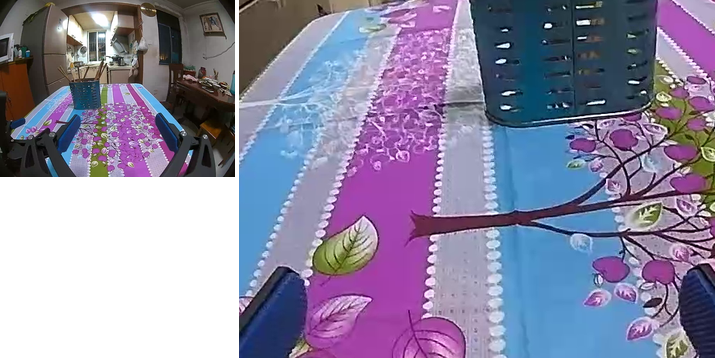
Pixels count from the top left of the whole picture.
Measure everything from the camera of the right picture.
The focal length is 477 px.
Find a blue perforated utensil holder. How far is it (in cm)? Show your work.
Position in the image: (569, 38)
Edge pixels: (475, 38), (656, 18)
Size in pixels = sqrt((656 - 475)**2 + (38 - 18)**2) = 182 px
Actual size ~ 14.4 cm
Distance = focal length * actual size / size in pixels = 477 * 14.4 / 182 = 37.7 cm
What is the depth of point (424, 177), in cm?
34.6
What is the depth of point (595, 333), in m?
0.216
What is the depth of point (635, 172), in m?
0.318
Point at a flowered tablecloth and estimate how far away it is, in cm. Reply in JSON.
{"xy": [461, 301], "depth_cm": 24.5}
